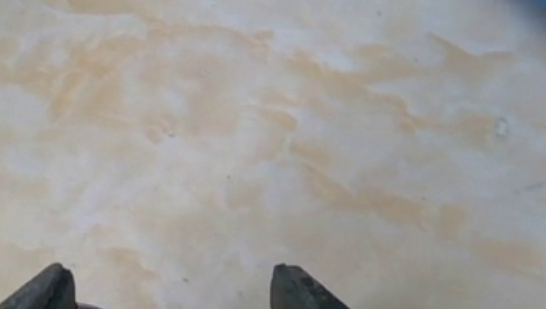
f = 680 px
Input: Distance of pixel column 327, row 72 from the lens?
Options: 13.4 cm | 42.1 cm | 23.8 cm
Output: 23.8 cm
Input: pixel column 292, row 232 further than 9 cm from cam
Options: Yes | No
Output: Yes
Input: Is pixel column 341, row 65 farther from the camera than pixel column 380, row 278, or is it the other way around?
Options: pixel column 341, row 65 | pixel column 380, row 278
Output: pixel column 341, row 65
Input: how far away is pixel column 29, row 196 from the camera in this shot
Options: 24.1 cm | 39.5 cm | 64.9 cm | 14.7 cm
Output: 24.1 cm
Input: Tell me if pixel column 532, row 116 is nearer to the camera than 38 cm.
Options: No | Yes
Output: Yes
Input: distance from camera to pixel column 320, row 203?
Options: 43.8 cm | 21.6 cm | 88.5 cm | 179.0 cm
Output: 21.6 cm
